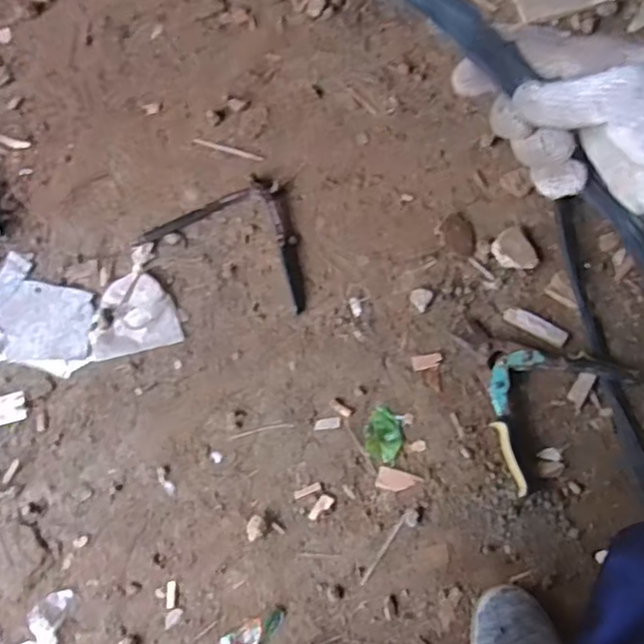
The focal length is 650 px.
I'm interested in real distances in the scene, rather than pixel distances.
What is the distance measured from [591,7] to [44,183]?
0.91 metres

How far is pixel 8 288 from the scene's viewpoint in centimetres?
98.4

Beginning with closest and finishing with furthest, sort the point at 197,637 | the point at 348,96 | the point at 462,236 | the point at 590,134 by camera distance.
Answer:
1. the point at 590,134
2. the point at 197,637
3. the point at 462,236
4. the point at 348,96

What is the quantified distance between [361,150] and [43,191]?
1.581 ft

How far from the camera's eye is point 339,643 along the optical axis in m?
0.74

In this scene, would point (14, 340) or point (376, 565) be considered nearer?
point (376, 565)

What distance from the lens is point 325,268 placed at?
95.4 cm

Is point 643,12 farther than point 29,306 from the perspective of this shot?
Yes

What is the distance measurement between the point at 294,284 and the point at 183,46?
47.3 cm

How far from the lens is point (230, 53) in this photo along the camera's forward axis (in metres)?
1.11

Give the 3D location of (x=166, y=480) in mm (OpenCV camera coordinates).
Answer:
(-199, 205, 846)

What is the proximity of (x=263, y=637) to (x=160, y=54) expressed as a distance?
90.3cm

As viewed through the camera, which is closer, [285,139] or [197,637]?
[197,637]

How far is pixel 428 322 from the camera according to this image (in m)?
0.89

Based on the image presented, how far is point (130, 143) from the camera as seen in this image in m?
1.06

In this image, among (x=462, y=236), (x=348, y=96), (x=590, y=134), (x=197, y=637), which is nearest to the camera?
(x=590, y=134)

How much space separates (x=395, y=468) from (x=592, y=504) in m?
0.25

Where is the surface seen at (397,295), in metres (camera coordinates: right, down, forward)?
(0.107, -0.036, 0.918)

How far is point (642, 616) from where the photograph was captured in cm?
40.2

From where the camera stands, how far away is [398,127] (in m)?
1.03

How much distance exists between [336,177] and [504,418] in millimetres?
441

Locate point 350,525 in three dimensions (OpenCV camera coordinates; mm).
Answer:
(36, 254, 797)

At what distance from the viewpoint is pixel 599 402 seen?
0.81m
